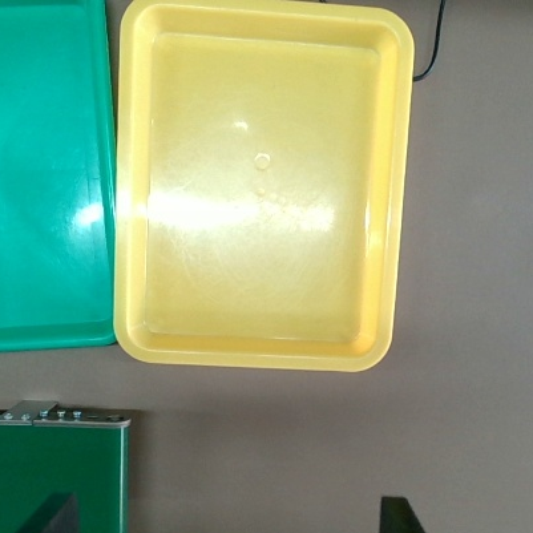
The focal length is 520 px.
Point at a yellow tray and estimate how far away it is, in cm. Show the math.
Location: (266, 106)
Edge pixels: (118, 177), (401, 188)
Size in pixels = √((401 - 118)² + (188 - 177)²) = 283 px
Actual size ≈ 26.2 cm
Distance = focal length × actual size / size in pixels = 520 × 26.2 / 283 = 48.1 cm
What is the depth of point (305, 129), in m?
0.495
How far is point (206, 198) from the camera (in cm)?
49.9
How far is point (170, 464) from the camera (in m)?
0.530
